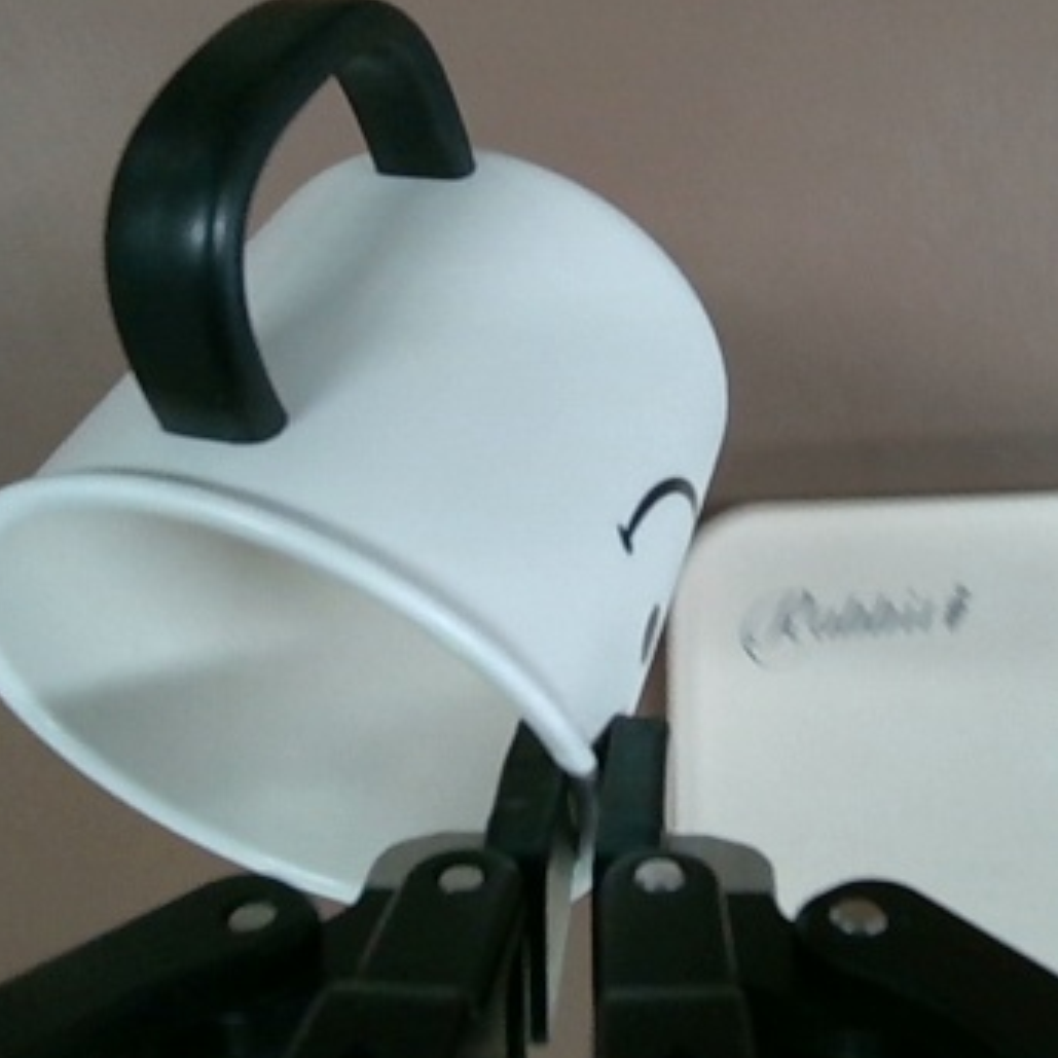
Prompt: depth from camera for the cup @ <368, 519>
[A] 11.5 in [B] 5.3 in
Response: [B] 5.3 in

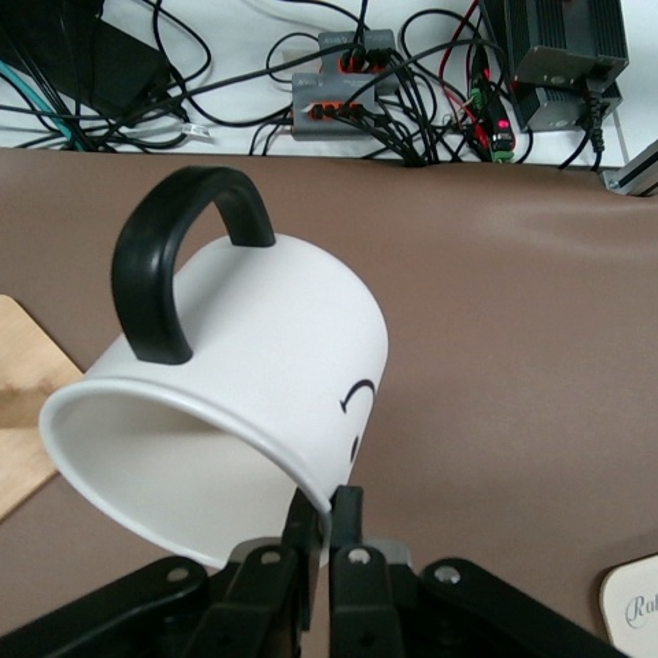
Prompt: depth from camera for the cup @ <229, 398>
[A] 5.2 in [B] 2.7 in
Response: [A] 5.2 in

